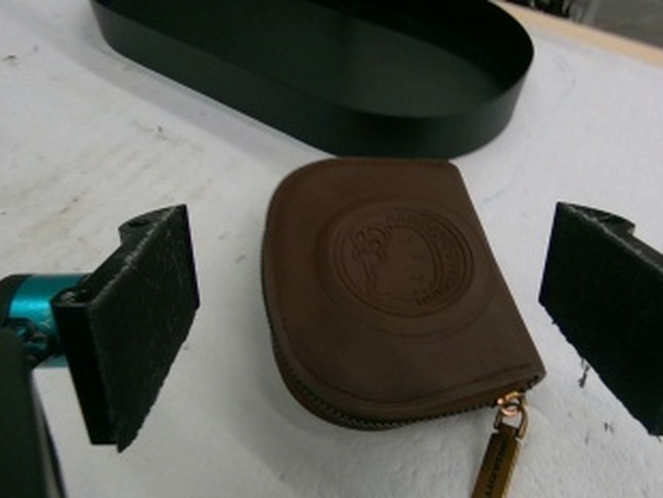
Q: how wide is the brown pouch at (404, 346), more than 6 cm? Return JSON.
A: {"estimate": true}
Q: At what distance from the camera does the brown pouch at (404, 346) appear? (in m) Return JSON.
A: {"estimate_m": 0.143}
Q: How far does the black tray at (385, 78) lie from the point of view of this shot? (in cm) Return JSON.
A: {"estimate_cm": 28.3}
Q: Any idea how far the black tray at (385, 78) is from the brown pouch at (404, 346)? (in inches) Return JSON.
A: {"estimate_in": 7.7}
